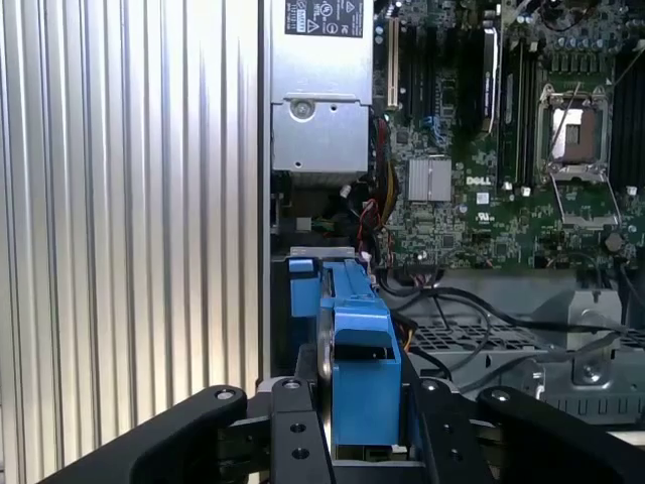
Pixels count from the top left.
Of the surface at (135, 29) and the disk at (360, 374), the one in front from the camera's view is the disk at (360, 374).
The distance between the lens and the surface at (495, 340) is 37 centimetres.
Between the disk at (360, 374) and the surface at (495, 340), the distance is 30 centimetres.
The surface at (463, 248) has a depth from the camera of 42 centimetres.
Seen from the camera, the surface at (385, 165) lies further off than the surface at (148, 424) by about 25 centimetres.
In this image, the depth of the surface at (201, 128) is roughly 42 centimetres.
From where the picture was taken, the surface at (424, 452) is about 9 centimetres away.
